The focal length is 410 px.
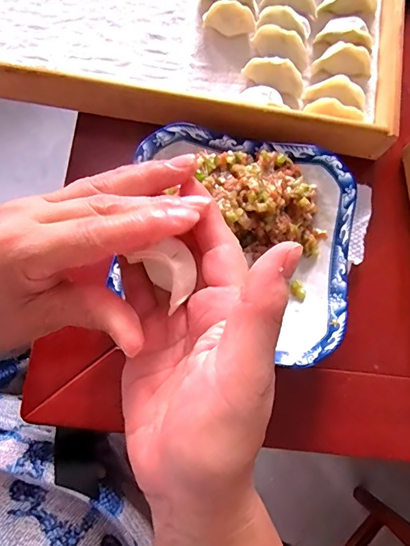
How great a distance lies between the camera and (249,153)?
0.352 meters

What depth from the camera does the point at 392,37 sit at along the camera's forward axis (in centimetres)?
37.5

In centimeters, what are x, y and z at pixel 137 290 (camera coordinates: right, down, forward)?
(-3.8, 1.0, 22.6)

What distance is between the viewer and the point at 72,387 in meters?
0.326

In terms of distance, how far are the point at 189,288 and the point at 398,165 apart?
0.911 feet

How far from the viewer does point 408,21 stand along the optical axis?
0.417 meters

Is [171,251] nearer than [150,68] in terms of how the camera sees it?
Yes

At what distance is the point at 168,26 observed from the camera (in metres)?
0.402

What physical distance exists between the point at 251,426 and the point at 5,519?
0.164 metres

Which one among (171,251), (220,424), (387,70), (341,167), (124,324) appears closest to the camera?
(220,424)

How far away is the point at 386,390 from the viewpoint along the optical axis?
34.1 cm

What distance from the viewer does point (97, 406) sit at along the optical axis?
1.069 ft

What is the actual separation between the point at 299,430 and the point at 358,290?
5.10 inches

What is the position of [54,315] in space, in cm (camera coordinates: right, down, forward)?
(-7.6, 2.2, 20.5)

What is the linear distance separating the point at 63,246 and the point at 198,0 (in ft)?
1.138

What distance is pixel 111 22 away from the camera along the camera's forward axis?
1.318 ft

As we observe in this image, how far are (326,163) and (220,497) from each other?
273 mm

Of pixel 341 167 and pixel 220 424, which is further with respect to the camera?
pixel 341 167

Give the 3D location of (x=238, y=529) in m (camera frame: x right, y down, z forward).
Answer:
(0.014, 0.108, 0.170)

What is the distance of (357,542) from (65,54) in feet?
3.159

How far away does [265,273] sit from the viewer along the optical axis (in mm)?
163

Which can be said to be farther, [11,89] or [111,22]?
[111,22]

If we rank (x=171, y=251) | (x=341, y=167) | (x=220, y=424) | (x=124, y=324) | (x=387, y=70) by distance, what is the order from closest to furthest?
1. (x=220, y=424)
2. (x=124, y=324)
3. (x=171, y=251)
4. (x=341, y=167)
5. (x=387, y=70)
